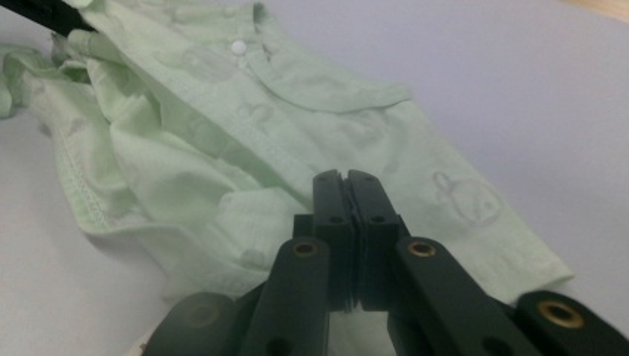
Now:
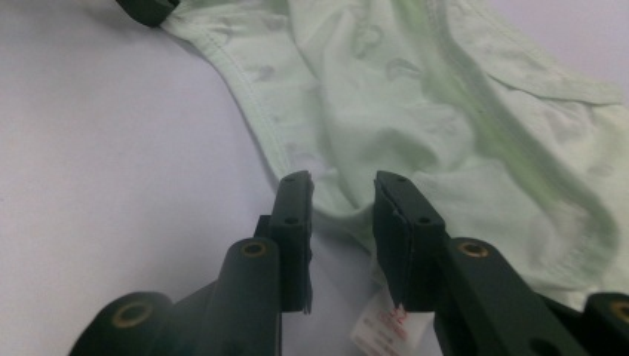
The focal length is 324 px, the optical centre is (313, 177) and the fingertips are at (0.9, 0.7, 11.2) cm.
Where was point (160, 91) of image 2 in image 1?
out of view
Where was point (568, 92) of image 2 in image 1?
[360, 102]
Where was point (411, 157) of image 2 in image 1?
[213, 195]
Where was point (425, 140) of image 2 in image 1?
[220, 178]
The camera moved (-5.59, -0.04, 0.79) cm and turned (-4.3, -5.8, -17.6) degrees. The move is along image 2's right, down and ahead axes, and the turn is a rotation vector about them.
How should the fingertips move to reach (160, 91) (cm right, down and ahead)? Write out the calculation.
Match in image 1: out of view, so can't triangulate
Depth by eye: about 13.9 cm
Right of the camera = (x - centre x) * depth / focal length = (160 - 313) * 13.9 / 324 = -6.6 cm
Down from the camera = (y - centre y) * depth / focal length = (91 - 177) * 13.9 / 324 = -3.7 cm
From the fingertips = (right, down, depth) - fingertips = (-6.6, -3.7, 13.9) - (0.9, 0.7, 11.2) = (-7.5, -4.4, 2.7) cm
Is that point where the fingertips would close? no
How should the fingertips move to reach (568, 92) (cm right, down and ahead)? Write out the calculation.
Match in image 1: (360, 102)
Lens distortion: small
Corrected for the turn = (360, 102) rotated by (4.3, 5.8, 17.6) degrees = (420, 98)
Shift in x = 420 - 568 = -148 px
Pixels from centre = 420 - 313 = 107 px
Depth = (focal length * move right - pixels from centre * move ahead) / shift = (324 * (-5.59) - 107 * 0.79) / (-148) = (-1811.16 - 84.53) / (-148) = -1895.69 / (-148) = 12.8 cm
Right of the camera = (x - centre x) * depth / focal length = (568 - 313) * 12.8 / 324 = 10.1 cm
Down from the camera = (y - centre y) * depth / focal length = (92 - 177) * 12.8 / 324 = -3.4 cm
From the fingertips = (right, down, depth) - fingertips = (10.1, -3.4, 12.8) - (0.9, 0.7, 11.2) = (9.2, -4.1, 1.6) cm
Is that point where the fingertips would close? no
